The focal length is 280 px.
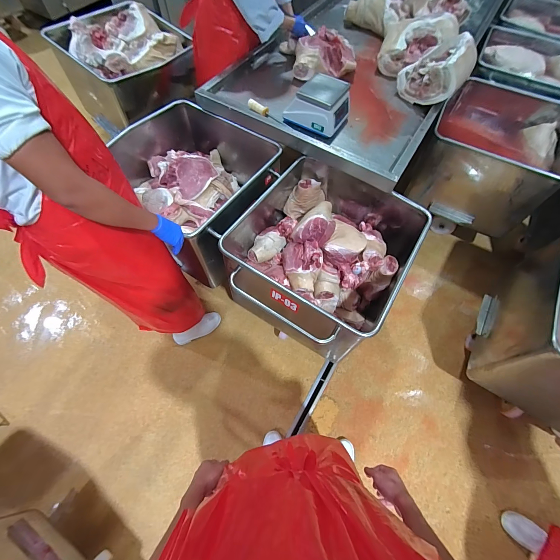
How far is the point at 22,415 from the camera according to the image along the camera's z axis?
4.234 ft

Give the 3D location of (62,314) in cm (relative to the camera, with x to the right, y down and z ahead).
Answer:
(-119.7, 19.2, 153.9)

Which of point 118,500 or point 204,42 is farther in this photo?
point 204,42

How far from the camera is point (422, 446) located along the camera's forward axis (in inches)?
51.54

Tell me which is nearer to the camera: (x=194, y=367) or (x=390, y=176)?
(x=390, y=176)

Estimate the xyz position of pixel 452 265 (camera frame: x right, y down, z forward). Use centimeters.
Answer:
(115.2, -9.9, 187.0)

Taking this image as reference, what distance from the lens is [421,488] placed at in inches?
48.35

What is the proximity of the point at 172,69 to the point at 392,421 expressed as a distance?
2.303 metres

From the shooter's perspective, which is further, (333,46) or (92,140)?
(333,46)

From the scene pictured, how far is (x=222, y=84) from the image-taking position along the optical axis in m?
1.372

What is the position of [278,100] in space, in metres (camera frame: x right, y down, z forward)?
(-0.008, -0.863, 1.345)

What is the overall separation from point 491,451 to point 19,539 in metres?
1.802

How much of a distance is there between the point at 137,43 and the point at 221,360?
73.42 inches

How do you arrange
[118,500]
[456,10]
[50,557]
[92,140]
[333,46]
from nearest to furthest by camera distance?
1. [92,140]
2. [50,557]
3. [118,500]
4. [333,46]
5. [456,10]

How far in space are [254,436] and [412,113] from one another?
1.764 metres

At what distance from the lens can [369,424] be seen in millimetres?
1345

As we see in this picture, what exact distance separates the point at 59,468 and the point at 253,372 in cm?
91.6

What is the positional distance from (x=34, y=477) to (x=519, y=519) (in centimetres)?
199.2

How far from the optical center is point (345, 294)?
1.273 m

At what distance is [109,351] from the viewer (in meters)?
1.451

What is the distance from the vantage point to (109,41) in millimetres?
1595

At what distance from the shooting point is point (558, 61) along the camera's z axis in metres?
1.838

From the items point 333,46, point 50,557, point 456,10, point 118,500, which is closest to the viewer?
point 50,557
